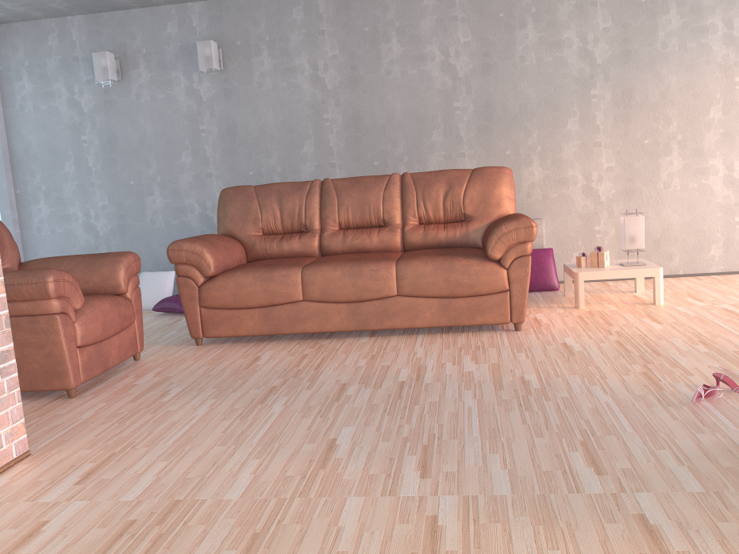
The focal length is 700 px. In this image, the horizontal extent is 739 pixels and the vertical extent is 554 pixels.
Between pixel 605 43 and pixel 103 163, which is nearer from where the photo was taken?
pixel 605 43

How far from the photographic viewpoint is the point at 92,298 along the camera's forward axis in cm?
360

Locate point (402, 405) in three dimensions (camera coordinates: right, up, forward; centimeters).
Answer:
(13, -52, 284)

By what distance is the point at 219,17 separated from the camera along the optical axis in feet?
18.8

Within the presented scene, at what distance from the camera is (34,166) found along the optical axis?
610 centimetres

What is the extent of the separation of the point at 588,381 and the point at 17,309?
2.56 m

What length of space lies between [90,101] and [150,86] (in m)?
0.55

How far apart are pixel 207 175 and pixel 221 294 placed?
2032mm

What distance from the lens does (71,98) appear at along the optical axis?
5.97m

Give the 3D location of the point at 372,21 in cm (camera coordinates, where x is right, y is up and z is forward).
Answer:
(2, 201, 558)

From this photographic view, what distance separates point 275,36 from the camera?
18.7 feet

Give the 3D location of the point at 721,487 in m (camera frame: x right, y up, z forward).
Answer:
(0.96, -0.58, 1.92)

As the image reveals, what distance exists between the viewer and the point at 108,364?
3.62 meters

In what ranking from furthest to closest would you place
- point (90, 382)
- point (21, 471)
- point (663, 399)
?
point (90, 382) > point (663, 399) > point (21, 471)

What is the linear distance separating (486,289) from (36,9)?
4.29m

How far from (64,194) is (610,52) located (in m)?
4.64

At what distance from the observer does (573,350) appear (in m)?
3.52

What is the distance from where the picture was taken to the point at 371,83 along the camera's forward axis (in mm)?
5644

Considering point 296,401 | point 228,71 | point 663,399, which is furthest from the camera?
point 228,71

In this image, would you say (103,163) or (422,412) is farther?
(103,163)

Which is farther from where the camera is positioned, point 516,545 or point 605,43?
point 605,43

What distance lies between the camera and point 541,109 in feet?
18.1

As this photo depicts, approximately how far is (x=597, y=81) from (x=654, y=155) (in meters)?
0.72
